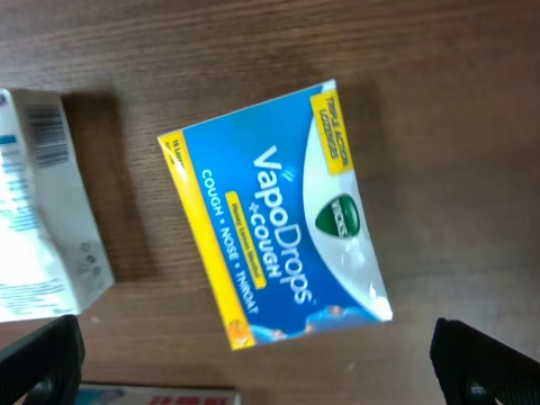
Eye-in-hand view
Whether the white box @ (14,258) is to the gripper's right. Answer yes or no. No
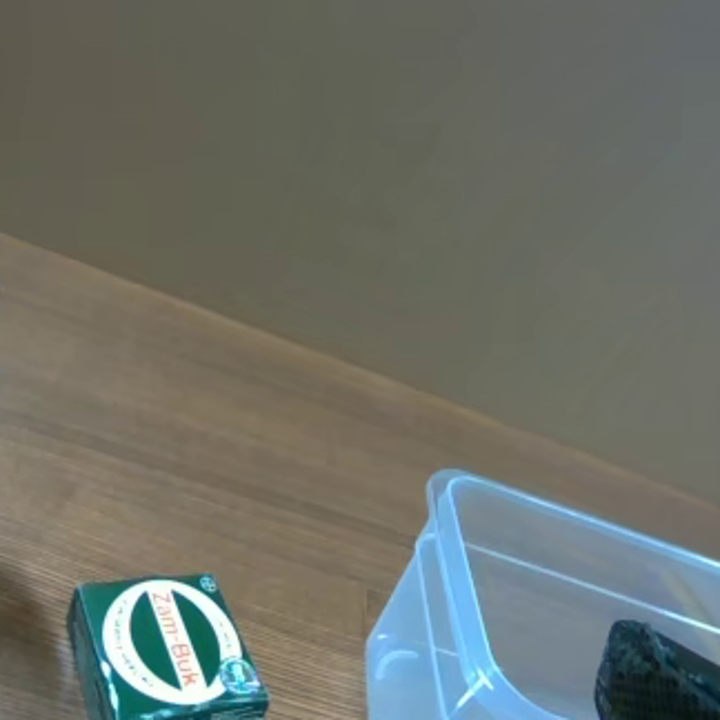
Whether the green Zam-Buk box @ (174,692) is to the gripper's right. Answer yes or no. No
